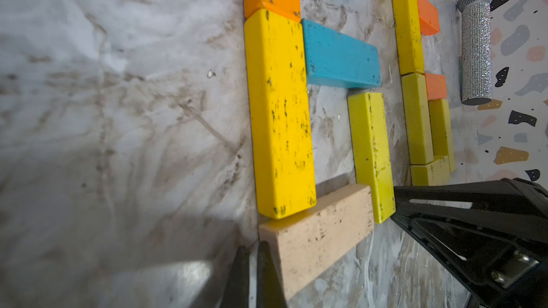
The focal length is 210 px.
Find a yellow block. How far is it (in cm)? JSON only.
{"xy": [284, 163], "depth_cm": 9.8}
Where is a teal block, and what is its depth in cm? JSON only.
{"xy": [342, 61], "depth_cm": 13.5}
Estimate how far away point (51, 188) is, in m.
0.062
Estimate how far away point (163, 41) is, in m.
0.084
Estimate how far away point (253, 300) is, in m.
0.100
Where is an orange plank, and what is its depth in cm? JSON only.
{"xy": [429, 12], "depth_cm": 26.4}
